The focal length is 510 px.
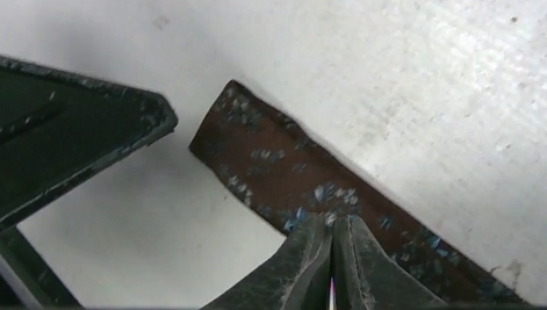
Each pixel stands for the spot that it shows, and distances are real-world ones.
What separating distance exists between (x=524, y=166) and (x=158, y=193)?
0.160 metres

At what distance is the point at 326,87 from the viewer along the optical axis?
20.2 cm

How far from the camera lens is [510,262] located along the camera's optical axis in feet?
0.544

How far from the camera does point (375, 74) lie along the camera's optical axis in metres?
0.192

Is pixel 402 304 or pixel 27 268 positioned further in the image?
pixel 27 268

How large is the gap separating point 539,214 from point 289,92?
0.107 meters

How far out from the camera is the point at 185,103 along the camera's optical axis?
0.777 ft

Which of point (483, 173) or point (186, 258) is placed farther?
point (186, 258)

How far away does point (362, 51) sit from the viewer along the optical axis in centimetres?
19.5

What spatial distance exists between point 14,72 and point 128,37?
98 millimetres

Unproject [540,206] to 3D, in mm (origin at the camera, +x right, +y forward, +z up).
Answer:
(91, 162, -17)

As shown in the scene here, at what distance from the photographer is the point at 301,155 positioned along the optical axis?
0.202 m

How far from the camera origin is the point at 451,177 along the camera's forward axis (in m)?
0.177

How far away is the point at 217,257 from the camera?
22.5 cm

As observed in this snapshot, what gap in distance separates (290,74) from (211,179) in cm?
5.8

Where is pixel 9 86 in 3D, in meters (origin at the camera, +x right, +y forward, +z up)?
(-0.078, 0.162, 0.020)

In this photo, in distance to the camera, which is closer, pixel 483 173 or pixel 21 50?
pixel 483 173

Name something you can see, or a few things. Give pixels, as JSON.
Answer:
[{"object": "tie", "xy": [281, 170]}]
